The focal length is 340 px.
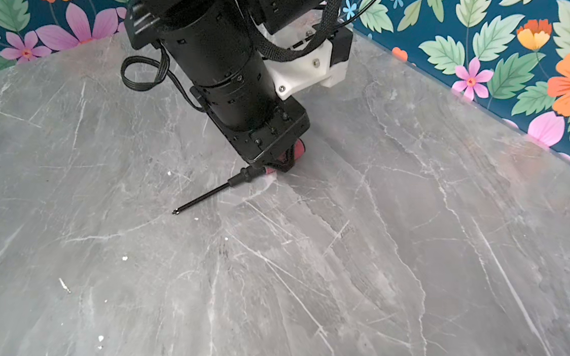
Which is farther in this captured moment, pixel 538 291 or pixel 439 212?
pixel 439 212

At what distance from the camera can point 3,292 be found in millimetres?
301

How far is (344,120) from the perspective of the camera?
1.516 ft

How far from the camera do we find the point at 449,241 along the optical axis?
13.42 inches

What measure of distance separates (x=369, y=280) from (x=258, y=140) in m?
0.161

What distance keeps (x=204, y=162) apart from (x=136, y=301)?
6.52 inches

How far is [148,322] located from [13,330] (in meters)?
0.107

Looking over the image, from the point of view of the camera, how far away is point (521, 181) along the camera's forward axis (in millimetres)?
396

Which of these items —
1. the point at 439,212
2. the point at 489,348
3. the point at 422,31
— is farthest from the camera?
the point at 422,31

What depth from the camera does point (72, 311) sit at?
29.0cm

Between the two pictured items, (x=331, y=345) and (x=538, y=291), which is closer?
(x=331, y=345)

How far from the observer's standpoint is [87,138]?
0.430 meters

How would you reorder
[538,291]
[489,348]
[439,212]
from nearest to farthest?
1. [489,348]
2. [538,291]
3. [439,212]

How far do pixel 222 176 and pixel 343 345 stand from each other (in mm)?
215

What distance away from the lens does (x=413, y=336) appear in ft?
0.910

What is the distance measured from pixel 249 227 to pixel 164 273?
90 millimetres

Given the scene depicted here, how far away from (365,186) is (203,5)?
0.803ft

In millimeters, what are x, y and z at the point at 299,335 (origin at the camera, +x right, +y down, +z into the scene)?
(14, 126, 278)

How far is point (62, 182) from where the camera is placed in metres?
0.383

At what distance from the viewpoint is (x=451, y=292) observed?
30.5cm

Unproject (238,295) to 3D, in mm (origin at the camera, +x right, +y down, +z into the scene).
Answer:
(-41, 100, 301)

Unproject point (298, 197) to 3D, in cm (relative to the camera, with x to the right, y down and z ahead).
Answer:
(1.7, 2.1, 37.7)

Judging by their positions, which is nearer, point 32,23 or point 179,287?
point 179,287
